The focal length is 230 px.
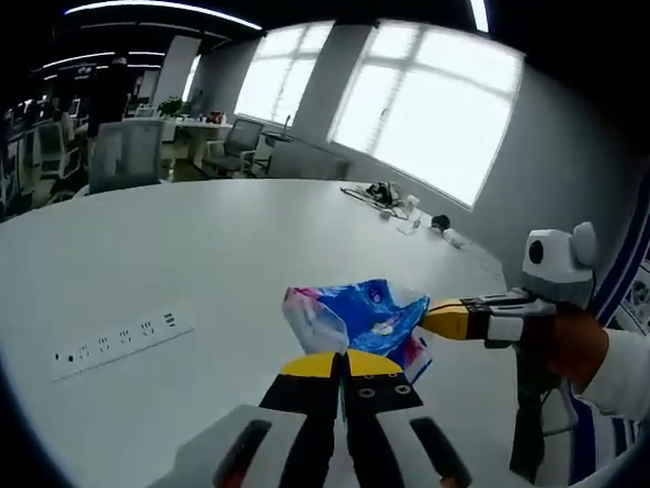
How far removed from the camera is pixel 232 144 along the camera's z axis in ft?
8.183

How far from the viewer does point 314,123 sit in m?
2.608

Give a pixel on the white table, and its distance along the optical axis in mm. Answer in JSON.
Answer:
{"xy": [203, 251], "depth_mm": 449}

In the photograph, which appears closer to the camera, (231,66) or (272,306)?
(272,306)

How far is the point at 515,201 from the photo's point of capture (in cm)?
142.1

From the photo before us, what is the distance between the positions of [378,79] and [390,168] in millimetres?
1064

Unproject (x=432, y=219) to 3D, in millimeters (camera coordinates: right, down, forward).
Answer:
(638, -147, 1268)

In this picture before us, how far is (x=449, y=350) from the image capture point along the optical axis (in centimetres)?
40.8

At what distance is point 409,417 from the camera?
52mm

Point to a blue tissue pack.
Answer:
(362, 314)

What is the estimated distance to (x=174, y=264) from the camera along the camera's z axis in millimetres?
383

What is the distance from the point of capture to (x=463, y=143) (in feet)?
5.441

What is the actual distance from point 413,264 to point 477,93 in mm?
1947

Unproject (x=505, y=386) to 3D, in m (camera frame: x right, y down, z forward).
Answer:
(0.404, 0.325, 0.324)

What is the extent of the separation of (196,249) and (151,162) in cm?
100.0

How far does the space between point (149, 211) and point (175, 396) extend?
507 millimetres

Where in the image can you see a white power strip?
[112, 341]

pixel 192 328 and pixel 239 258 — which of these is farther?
pixel 239 258

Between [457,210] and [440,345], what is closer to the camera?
[440,345]

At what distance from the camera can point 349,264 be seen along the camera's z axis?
0.597 m
